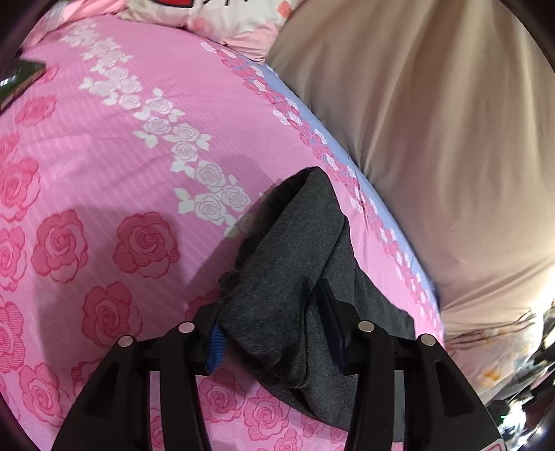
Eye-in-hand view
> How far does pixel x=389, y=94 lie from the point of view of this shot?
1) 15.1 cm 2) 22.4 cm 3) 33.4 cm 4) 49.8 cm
3) 33.4 cm
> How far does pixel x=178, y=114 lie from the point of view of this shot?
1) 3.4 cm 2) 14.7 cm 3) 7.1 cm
2) 14.7 cm
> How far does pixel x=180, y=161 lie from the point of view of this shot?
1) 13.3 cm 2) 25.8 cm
1) 13.3 cm
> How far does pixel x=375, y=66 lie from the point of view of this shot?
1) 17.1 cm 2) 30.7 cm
2) 30.7 cm
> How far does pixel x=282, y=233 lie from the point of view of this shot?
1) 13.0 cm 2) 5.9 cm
1) 13.0 cm
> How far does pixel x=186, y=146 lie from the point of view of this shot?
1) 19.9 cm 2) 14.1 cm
2) 14.1 cm
